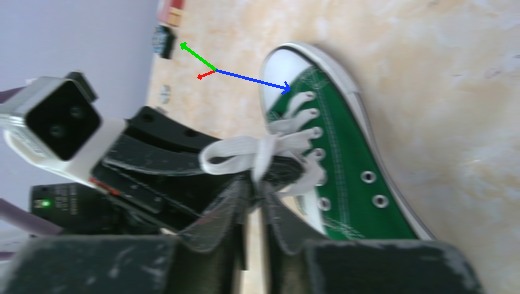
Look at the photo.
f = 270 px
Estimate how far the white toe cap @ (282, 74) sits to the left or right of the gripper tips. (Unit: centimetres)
right 2.4
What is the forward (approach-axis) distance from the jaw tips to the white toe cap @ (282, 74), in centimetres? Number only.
12.3
